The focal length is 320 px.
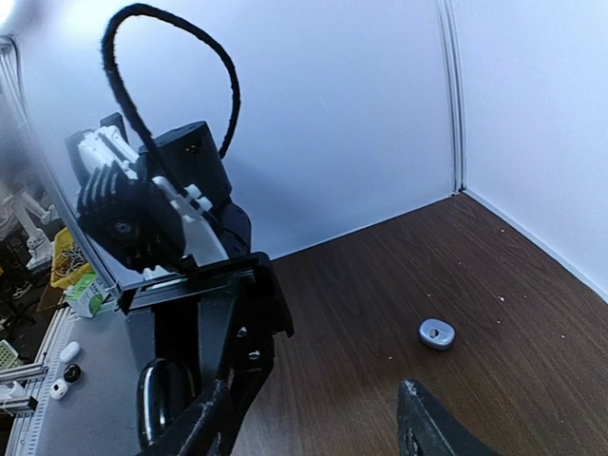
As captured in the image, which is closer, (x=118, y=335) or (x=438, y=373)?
(x=438, y=373)

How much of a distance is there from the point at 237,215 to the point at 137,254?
0.148 m

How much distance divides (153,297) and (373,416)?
1.244 ft

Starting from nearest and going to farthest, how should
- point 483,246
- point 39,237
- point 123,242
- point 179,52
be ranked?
point 123,242
point 179,52
point 483,246
point 39,237

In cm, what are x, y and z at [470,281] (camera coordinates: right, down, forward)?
(31.3, 10.7, 56.3)

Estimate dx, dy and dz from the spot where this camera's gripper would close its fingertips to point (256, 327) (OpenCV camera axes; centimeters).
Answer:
(-3.1, 0.3, 8.3)

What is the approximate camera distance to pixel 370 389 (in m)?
0.440

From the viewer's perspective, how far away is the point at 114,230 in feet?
0.401

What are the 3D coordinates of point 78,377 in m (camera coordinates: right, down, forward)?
(-0.524, 0.345, 0.548)

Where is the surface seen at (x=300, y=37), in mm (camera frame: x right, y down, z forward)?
(-17, -400, 605)

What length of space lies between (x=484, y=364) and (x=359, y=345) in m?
0.211

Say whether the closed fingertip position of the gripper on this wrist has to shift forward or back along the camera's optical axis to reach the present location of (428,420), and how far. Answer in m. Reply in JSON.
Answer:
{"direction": "back", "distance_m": 0.025}

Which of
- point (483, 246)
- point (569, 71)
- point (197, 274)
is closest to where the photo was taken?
point (197, 274)

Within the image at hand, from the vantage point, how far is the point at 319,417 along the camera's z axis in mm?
420

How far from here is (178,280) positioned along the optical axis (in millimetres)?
177

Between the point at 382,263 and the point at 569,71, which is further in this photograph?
the point at 382,263

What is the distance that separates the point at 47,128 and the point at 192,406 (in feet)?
2.500

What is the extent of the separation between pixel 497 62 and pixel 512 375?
621 millimetres

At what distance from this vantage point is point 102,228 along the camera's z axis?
0.119 meters

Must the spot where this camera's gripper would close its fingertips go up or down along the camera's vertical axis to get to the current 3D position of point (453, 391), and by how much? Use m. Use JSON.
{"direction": "down", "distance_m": 0.189}

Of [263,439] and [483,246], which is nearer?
[263,439]

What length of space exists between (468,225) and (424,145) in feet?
0.816

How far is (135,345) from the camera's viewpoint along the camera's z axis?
143mm

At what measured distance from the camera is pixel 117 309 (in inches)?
28.84

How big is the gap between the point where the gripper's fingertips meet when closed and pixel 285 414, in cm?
41.7

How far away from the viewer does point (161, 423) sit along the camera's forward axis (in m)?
0.096

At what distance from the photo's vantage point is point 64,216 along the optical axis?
0.620 metres
